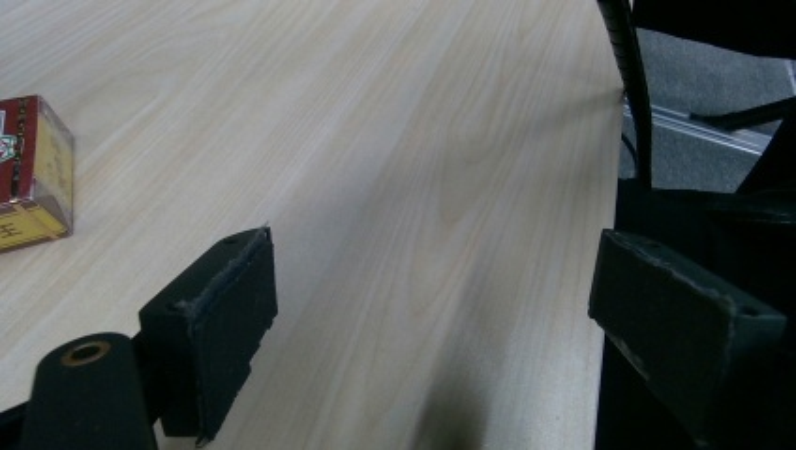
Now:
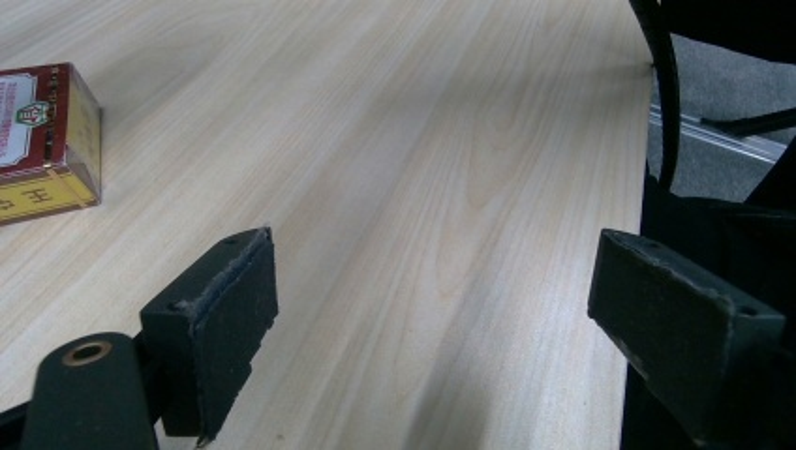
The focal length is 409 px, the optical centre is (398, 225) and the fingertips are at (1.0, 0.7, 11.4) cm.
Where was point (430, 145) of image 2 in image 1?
[403, 161]
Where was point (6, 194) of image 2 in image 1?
out of view
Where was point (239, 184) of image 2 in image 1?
[212, 209]
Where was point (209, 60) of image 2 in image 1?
[182, 84]
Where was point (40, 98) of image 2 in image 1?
[7, 132]
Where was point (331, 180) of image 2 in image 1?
[304, 201]
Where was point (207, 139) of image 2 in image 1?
[180, 165]
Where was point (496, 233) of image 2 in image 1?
[468, 248]
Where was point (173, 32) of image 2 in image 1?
[146, 58]
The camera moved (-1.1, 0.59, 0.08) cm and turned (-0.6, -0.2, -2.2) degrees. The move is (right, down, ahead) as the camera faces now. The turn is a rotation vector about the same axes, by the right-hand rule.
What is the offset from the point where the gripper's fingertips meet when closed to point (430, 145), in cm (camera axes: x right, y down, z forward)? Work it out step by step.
Same point in image 1: (403, 161)
Lens distortion: small
With the camera's turn undone = (403, 161) rotated by (0.6, 0.2, 2.2) degrees = (407, 157)
Parallax in x = 407 - 430 = -23 px
Pixels from centre = 407 - 398 = 9 px
Depth = (focal length · move right - pixels from centre · move ahead) / parallax = (409 · (-1.1) - 9 · 0.08) / (-23) = (-449.9 - 0.72) / (-23) = -450.62 / (-23) = 19.6 cm
Right of the camera = (x - centre x) · depth / focal length = (430 - 398) · 19.6 / 409 = 1.5 cm
Down from the camera = (y - centre y) · depth / focal length = (145 - 225) · 19.6 / 409 = -3.8 cm
Offset = (right, down, depth) - fingertips = (1.5, -3.8, 19.6) - (1.0, 0.7, 11.4) = (0.5, -4.5, 8.2) cm
Between the fingers? no
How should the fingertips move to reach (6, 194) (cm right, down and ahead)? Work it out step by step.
Same point in image 1: out of view, so can't triangulate
Depth ≈ 14.0 cm
Right of the camera = (x - centre x) · depth / focal length = (6 - 398) · 14.0 / 409 = -13.4 cm
Down from the camera = (y - centre y) · depth / focal length = (194 - 225) · 14.0 / 409 = -1.1 cm
Offset = (right, down, depth) - fingertips = (-13.4, -1.1, 14.0) - (1.0, 0.7, 11.4) = (-14.4, -1.8, 2.6) cm
Between the fingers? no
